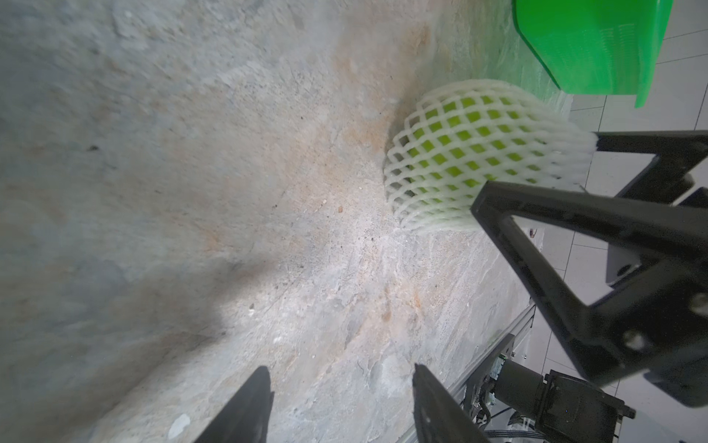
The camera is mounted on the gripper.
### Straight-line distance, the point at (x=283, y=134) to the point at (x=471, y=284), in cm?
27.9 cm

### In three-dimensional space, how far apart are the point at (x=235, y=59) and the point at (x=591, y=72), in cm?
40.4 cm

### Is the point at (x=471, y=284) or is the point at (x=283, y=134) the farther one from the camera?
The point at (x=471, y=284)

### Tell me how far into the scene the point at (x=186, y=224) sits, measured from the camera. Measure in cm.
8.7 cm

